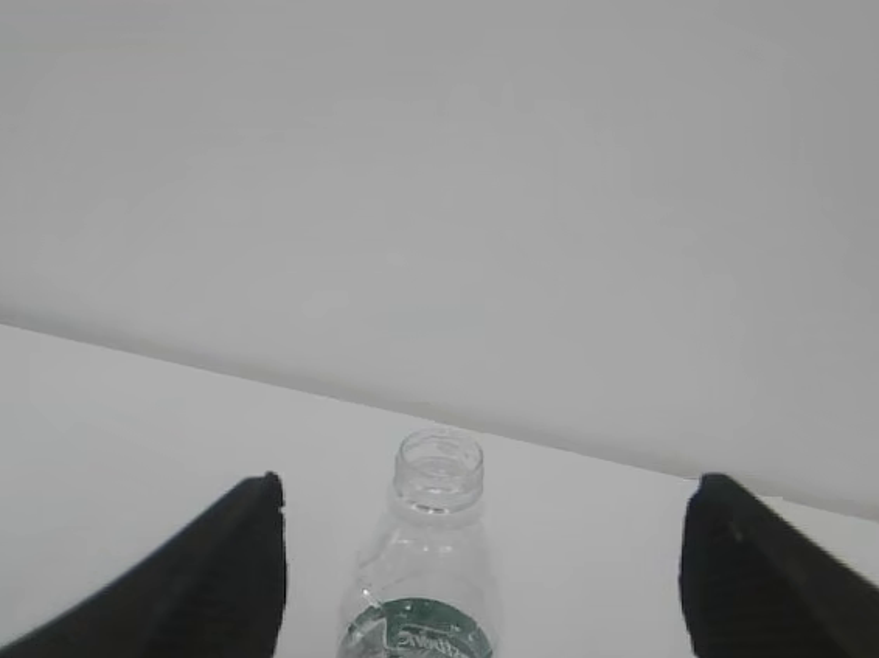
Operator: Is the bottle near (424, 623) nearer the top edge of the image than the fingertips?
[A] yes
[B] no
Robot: B
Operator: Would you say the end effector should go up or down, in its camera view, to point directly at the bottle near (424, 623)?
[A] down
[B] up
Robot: A
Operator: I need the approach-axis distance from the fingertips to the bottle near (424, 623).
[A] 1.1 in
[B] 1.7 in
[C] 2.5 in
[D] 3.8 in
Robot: D
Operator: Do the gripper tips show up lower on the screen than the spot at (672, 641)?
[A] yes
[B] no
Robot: B
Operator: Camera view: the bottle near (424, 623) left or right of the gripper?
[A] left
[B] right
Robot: A
